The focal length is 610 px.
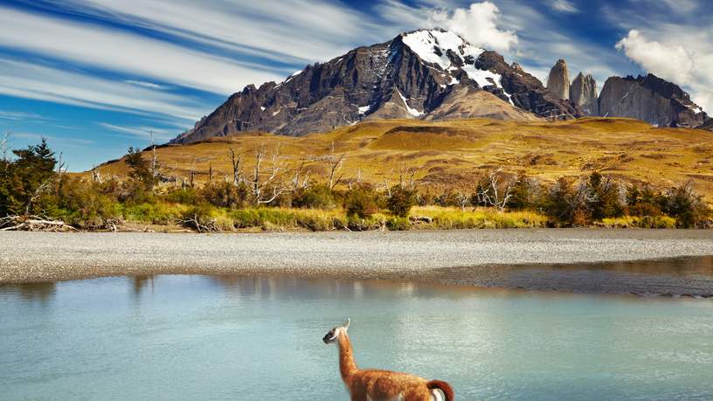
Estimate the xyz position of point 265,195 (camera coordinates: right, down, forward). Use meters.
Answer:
(-6.37, -0.37, 42.31)

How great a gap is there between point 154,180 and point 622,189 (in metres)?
38.1

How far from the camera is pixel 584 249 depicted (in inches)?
1102

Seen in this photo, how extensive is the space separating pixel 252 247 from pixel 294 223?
10.5 meters

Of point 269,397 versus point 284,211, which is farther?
point 284,211

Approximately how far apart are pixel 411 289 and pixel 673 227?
33.8 m

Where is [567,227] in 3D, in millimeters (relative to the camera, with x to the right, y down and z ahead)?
(15057, 1933, 43281)

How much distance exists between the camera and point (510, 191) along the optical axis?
171 feet

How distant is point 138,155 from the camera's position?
51.5 metres

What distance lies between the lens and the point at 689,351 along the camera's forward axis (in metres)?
11.1

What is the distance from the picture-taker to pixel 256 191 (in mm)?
40844

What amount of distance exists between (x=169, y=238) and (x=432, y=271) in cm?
1408

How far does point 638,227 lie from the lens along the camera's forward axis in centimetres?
4338

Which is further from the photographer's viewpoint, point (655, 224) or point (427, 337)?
point (655, 224)

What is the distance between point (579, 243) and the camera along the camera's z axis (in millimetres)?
30875

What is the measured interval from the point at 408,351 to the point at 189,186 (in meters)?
42.2

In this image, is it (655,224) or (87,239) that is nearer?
(87,239)

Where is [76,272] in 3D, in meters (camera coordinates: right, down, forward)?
(-8.96, 2.29, 19.41)

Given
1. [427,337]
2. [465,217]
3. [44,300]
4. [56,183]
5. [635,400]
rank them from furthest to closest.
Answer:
[465,217], [56,183], [44,300], [427,337], [635,400]

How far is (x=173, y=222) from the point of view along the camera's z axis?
34656mm

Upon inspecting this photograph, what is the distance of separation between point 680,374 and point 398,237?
77.4 ft

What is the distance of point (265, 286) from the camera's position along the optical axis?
1794 centimetres

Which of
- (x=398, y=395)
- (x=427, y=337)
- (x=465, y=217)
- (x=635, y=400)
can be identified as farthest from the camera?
(x=465, y=217)
